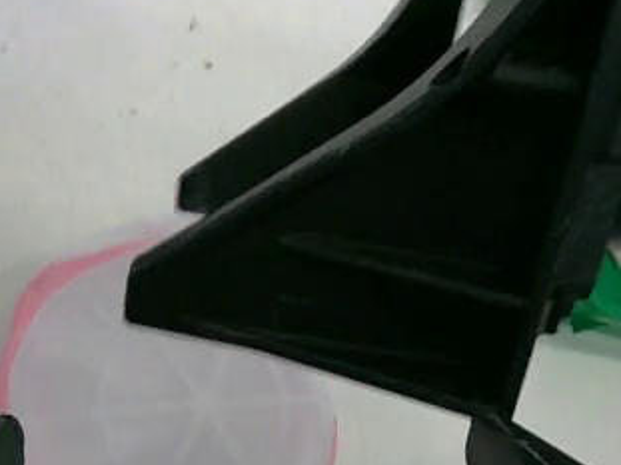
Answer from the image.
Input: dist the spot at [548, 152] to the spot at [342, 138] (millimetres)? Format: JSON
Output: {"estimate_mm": 38}
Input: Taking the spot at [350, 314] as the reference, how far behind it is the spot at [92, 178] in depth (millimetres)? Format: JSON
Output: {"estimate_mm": 260}
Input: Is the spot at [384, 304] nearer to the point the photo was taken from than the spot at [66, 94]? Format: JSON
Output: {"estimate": true}
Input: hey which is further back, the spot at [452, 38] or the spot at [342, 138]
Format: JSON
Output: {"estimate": "spot at [452, 38]"}
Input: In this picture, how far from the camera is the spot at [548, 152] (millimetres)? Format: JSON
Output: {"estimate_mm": 143}
